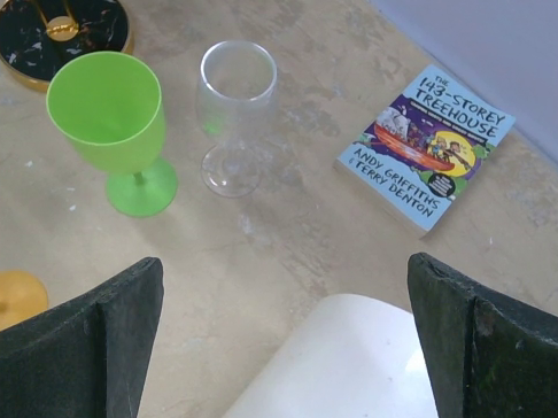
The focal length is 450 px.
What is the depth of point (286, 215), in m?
0.501
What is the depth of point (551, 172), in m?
0.566
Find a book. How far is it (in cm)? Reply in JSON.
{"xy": [418, 155], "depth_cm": 52.6}
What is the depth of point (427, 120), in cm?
54.6
